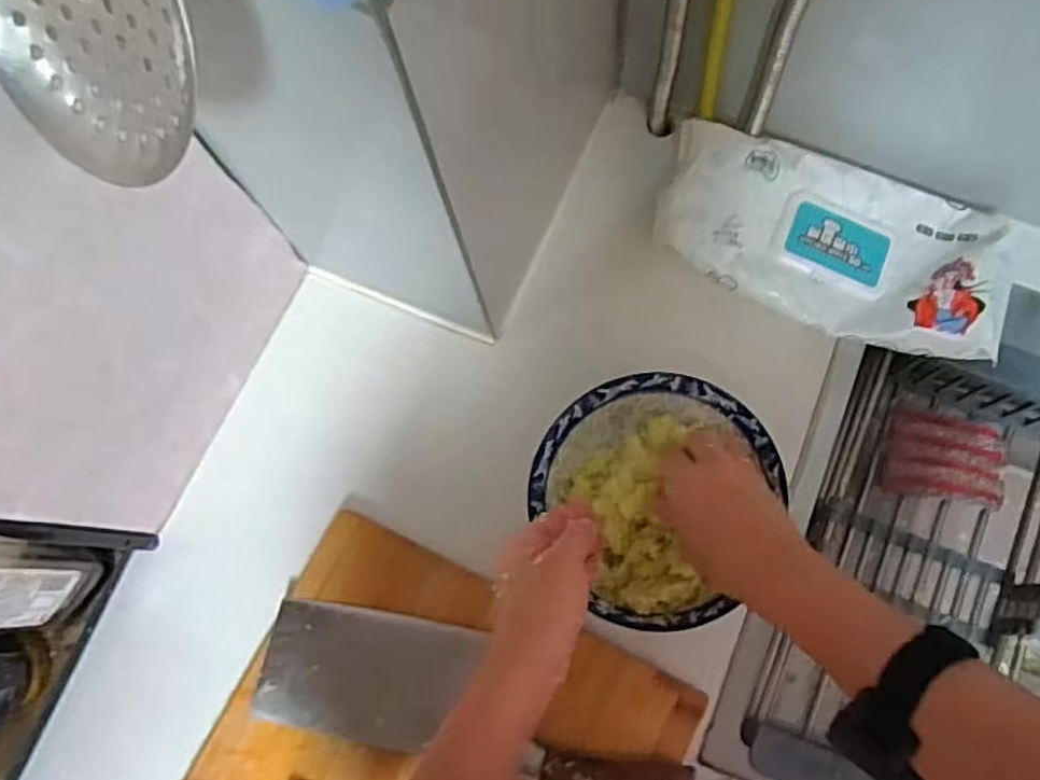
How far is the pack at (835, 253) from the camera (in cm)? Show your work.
Endpoints: (666, 187), (1008, 305)
True size ~ 28.5 cm
Size in pixels = sqrt((1008 - 666)**2 + (305 - 187)**2) = 362 px
Focal length ~ 750 px
Distance from the camera = focal length * true size / size in pixels = 750 * 28.5 / 362 = 59.0 cm
